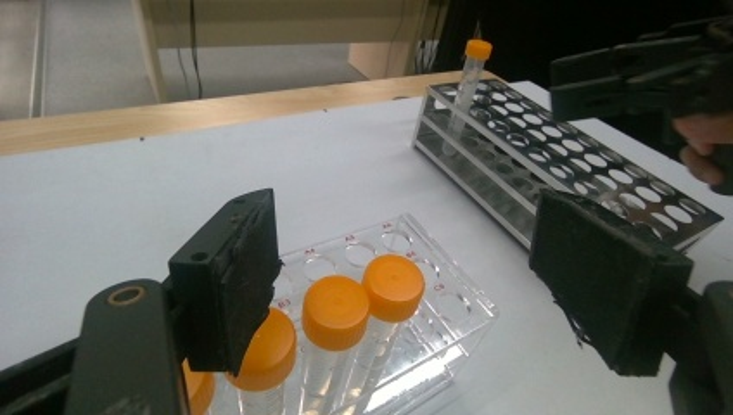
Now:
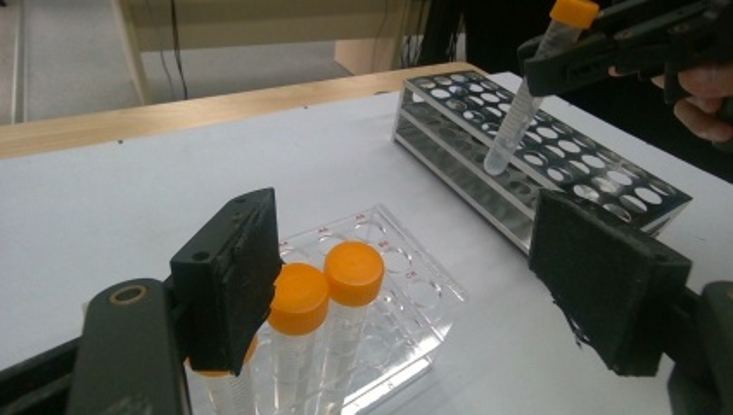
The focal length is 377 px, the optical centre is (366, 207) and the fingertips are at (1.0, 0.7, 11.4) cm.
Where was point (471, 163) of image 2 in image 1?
[492, 172]
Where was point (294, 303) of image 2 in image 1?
[335, 318]
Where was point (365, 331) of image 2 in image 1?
[393, 343]
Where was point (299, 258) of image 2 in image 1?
[327, 266]
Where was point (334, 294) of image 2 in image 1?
[373, 309]
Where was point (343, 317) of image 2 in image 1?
[378, 331]
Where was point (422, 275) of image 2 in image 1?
[450, 288]
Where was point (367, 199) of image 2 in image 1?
[389, 207]
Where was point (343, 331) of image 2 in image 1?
[376, 344]
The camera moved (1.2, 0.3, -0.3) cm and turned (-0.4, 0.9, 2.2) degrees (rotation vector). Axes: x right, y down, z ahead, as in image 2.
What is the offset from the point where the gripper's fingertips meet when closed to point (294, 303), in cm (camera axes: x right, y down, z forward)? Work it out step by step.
In image 1: (335, 318)
Lens distortion: small
Without the rotation = (335, 318) rotated by (0.4, -0.9, -2.2) degrees = (333, 317)
Parallax in x = 333 − 294 = 39 px
Pixels from centre = 333 − 366 = -33 px
Depth = (focal length × move right − pixels from centre × move ahead) ÷ parallax = (377 × 1.2 − (-33) × (-0.3)) ÷ 39 = (452.4 − 9.9) ÷ 39 = 442.5 ÷ 39 = 11.3 cm
Right of the camera = (x − centre x) × depth ÷ focal length = (294 − 366) × 11.3 ÷ 377 = -2.2 cm
Down from the camera = (y − centre y) × depth ÷ focal length = (303 − 207) × 11.3 ÷ 377 = 2.9 cm
Offset = (right, down, depth) − fingertips = (-2.2, 2.9, 11.3) − (1.0, 0.7, 11.4) = (-3.2, 2.2, -0.1) cm
Would the fingertips close on that exact spot? no
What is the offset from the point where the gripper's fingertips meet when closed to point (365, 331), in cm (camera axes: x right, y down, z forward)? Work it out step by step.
In image 1: (393, 343)
Lens distortion: small
Without the rotation = (393, 343) rotated by (0.4, -0.9, -2.2) degrees = (392, 339)
Parallax in x = 392 − 365 = 27 px
Pixels from centre = 392 − 366 = 26 px
Depth = (focal length × move right − pixels from centre × move ahead) ÷ parallax = (377 × 1.2 − 26 × (-0.3)) ÷ 27 = (452.4 − (-7.8)) ÷ 27 = 460.2 ÷ 27 = 17.0 cm
Right of the camera = (x − centre x) × depth ÷ focal length = (365 − 366) × 17.0 ÷ 377 = 0.0 cm
Down from the camera = (y − centre y) × depth ÷ focal length = (331 − 207) × 17.0 ÷ 377 = 5.6 cm
Offset = (right, down, depth) − fingertips = (0.0, 5.6, 17.0) − (1.0, 0.7, 11.4) = (-1.0, 4.9, 5.6) cm
Would the fingertips close on that exact spot? no
